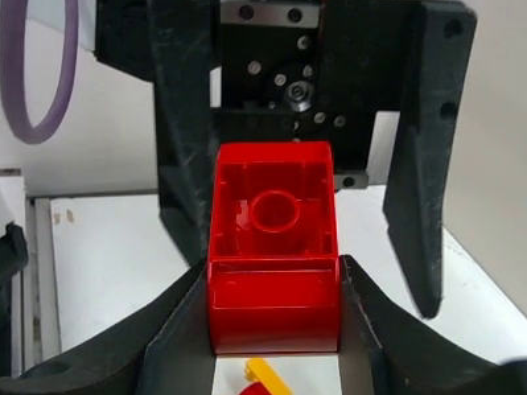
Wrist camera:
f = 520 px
Can you tell whether the red lego @ (272, 270) is broader than 20 mm?
yes
How long is the red lego @ (272, 270) please? [mm] Digits only.
58
